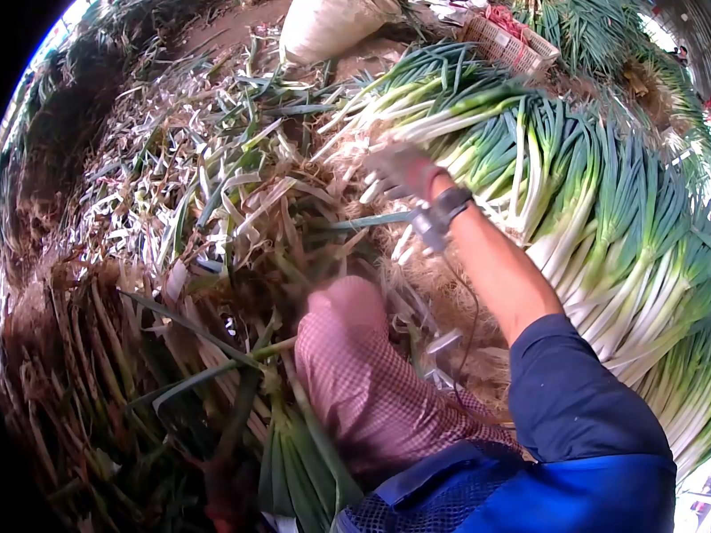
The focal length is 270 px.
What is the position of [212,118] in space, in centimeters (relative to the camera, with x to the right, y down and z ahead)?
(-60.7, -59.8, 88.7)

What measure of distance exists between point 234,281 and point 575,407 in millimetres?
711

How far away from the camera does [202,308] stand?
0.509 metres

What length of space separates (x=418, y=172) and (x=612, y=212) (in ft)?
1.715

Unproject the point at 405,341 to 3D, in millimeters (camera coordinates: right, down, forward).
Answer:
(149, 231, 800)

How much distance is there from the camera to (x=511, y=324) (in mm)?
263

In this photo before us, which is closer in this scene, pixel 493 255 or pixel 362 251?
pixel 493 255

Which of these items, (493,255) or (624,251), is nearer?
(493,255)

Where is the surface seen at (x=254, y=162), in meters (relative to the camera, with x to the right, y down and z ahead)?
(-0.324, -0.321, 0.769)

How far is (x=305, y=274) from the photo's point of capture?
75.9 cm

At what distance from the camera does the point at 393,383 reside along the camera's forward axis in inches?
14.12

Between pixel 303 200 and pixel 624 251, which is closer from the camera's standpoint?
pixel 624 251

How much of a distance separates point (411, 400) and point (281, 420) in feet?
0.835

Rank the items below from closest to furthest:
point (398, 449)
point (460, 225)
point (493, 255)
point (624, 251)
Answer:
point (493, 255)
point (460, 225)
point (398, 449)
point (624, 251)

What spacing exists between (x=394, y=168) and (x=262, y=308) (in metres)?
0.514

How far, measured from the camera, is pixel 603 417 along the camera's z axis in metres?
0.110

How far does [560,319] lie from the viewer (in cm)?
22.0

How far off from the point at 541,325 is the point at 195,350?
59.4 cm

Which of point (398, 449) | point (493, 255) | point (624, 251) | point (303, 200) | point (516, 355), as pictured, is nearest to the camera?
point (516, 355)

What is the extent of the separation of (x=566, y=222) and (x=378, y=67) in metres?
1.103

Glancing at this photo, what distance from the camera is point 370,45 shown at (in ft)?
3.360

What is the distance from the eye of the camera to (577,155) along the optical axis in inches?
21.19

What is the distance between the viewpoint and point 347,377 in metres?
0.348
